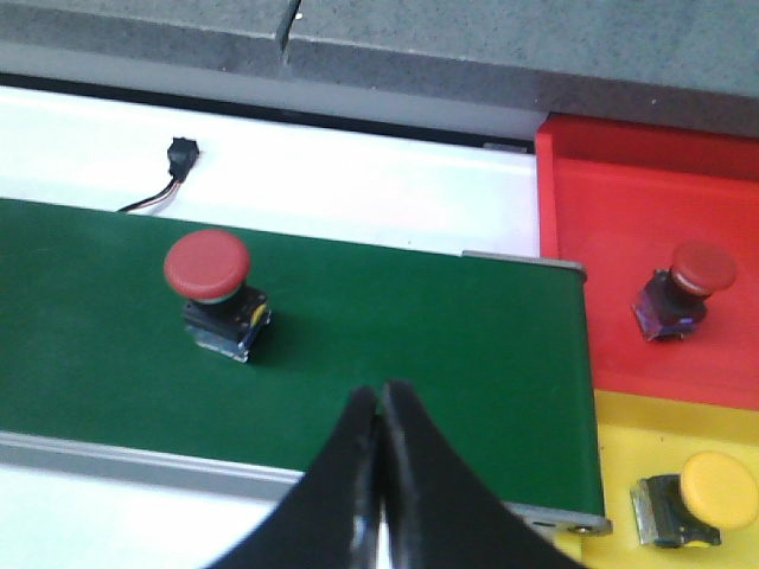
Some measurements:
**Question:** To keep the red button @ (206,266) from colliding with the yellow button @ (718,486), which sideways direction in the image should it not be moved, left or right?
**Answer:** right

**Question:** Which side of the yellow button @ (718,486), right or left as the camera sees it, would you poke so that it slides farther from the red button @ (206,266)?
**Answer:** left

